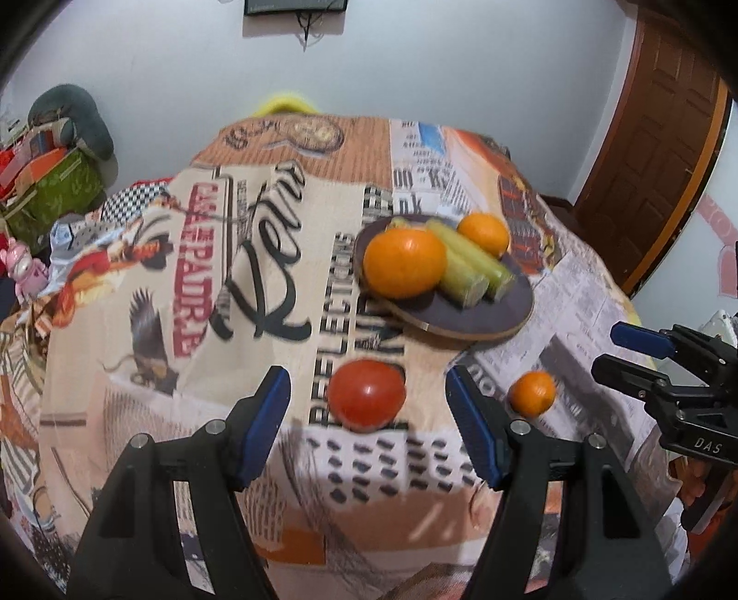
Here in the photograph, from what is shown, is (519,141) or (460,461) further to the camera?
(519,141)

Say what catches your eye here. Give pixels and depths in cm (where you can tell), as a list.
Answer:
- brown door (655, 153)
- small orange (532, 393): 18.1 cm
- red tomato (367, 396): 16.0 cm
- dark round plate (475, 319): 24.7 cm

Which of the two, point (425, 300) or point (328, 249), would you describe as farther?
point (328, 249)

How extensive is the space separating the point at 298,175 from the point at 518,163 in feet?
5.619

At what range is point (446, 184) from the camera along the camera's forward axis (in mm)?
421

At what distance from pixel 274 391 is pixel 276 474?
0.094 m

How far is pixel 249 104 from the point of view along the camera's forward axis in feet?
3.076

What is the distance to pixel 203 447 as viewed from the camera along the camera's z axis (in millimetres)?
61

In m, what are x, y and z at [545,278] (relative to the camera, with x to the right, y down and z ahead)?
(0.224, -0.025, 0.310)

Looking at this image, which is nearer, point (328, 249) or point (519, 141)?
point (328, 249)

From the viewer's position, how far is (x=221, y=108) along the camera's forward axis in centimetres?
90.3

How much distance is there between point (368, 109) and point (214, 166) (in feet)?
3.400

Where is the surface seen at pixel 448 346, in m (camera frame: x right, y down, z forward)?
(0.067, 0.042, 0.232)

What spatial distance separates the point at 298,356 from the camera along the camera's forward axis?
20.9 cm

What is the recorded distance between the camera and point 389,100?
109.0cm

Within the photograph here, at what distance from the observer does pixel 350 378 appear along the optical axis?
6.57 inches

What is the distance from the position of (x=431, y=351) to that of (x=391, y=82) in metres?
1.289

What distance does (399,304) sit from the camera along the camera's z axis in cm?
23.1
